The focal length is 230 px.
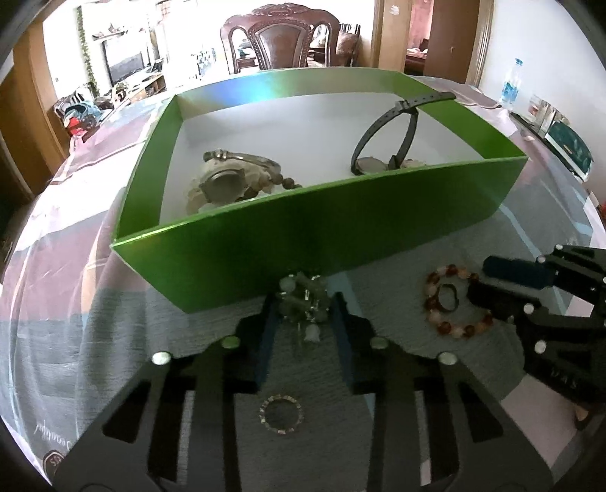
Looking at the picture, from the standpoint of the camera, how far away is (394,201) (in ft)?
0.32

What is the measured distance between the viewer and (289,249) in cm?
10.2

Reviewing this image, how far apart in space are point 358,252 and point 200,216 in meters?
0.09

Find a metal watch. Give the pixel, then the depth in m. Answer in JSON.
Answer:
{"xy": [227, 182], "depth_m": 0.153}

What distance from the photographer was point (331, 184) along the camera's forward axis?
0.08m

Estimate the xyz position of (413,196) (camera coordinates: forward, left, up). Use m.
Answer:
(0.100, -0.051, 0.021)

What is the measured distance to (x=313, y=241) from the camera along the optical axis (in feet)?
0.34

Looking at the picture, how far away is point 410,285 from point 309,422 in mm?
100

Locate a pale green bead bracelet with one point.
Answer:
(303,299)

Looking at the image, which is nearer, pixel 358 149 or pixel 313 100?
pixel 358 149

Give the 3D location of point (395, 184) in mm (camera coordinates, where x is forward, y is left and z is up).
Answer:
(89, -38, 23)

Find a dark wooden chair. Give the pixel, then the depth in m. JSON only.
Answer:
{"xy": [278, 45], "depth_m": 0.636}

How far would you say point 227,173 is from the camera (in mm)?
149

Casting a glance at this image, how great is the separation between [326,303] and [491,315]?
0.12m

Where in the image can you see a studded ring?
(281, 413)

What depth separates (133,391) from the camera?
1.82 inches

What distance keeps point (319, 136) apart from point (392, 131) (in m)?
0.10

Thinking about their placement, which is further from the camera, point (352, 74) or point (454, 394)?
point (352, 74)

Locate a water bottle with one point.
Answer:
[509,85]

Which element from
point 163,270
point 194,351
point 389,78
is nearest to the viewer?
point 163,270

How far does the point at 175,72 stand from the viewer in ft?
10.02

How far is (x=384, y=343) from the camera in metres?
0.07

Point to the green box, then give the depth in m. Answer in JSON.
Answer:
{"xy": [341, 231], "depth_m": 0.103}
